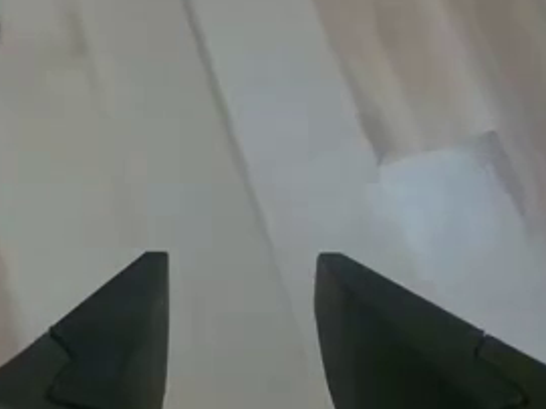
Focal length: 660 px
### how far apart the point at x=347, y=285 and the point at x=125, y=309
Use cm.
approximately 3.1 centimetres

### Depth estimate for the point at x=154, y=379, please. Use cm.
approximately 8.7 centimetres

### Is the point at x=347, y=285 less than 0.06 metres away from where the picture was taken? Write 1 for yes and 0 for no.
0

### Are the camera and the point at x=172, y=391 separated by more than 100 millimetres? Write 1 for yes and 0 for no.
1

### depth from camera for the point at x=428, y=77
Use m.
approximately 0.244 metres

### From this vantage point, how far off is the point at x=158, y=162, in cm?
approximately 23.7 centimetres

